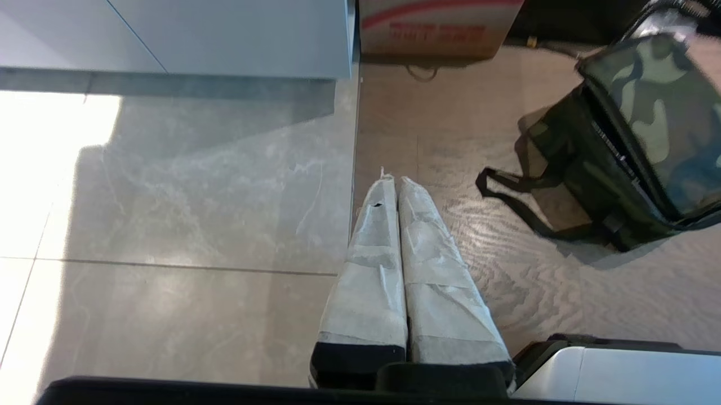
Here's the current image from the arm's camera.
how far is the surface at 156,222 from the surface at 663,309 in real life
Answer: Around 96.7 centimetres.
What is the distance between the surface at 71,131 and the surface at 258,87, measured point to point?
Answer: Around 41.0 centimetres.
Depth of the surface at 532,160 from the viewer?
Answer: Around 74.7 centimetres.
